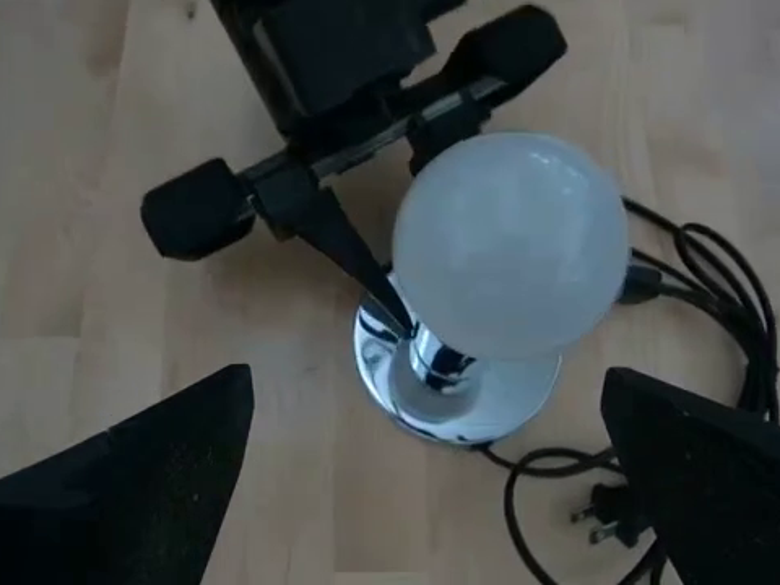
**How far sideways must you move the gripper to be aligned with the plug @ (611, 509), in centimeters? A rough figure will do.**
9 cm right

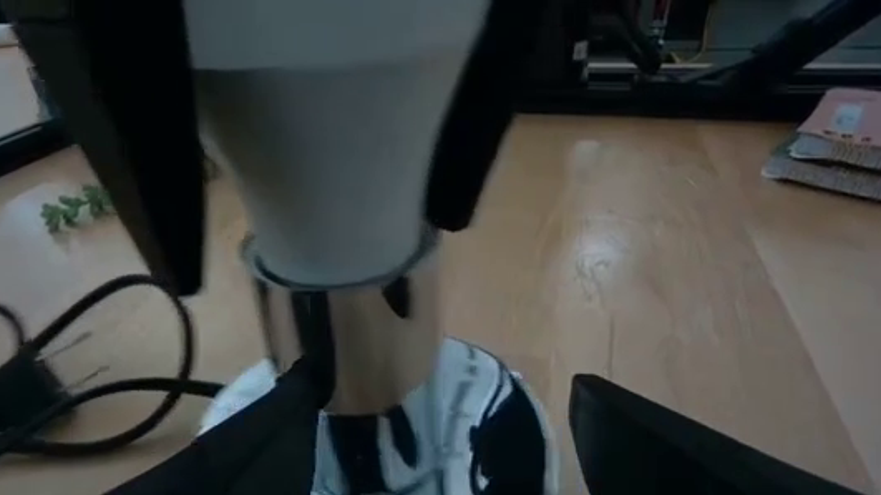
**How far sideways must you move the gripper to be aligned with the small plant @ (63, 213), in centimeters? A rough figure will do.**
20 cm left

